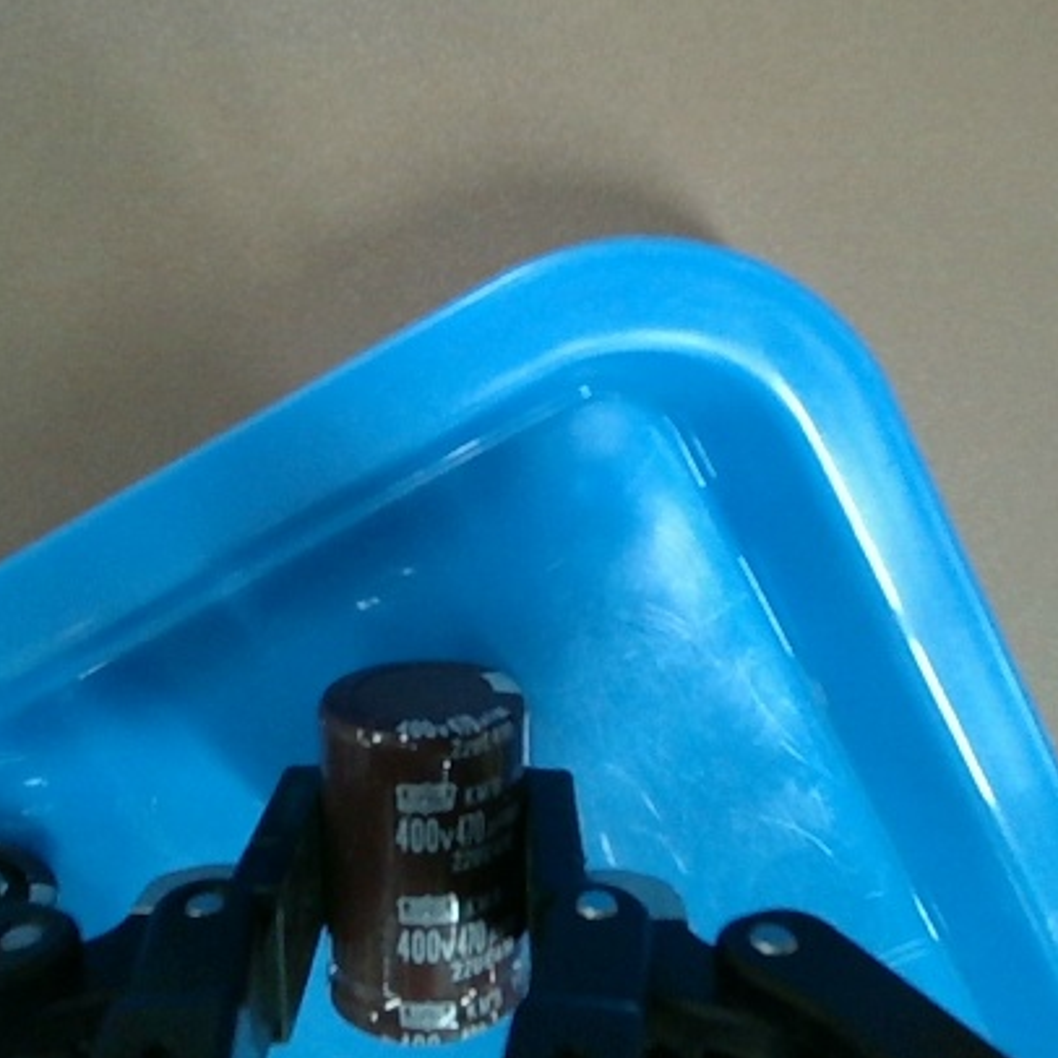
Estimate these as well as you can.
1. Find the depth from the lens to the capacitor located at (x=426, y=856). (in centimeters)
13.1
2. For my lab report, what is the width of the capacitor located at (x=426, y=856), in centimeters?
2.7
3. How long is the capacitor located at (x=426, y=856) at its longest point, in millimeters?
51
